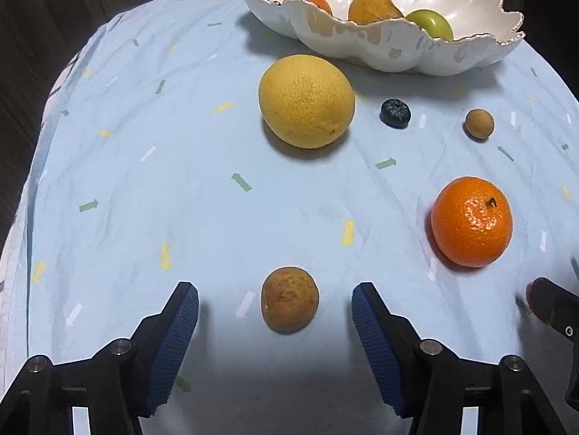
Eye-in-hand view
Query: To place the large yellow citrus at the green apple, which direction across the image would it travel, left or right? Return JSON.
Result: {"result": "right"}
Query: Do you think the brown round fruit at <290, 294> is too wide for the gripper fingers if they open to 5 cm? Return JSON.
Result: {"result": false}
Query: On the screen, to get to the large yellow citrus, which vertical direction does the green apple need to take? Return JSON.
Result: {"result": "down"}
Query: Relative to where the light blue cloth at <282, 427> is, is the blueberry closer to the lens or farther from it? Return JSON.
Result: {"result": "farther"}
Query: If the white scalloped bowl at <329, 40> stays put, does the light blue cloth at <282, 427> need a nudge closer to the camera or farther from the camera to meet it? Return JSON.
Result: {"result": "farther"}
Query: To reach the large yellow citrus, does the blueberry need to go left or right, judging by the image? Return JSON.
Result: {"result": "left"}
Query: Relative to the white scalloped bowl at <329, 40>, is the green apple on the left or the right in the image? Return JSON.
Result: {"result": "right"}
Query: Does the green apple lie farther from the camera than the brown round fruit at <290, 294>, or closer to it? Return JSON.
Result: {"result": "farther"}
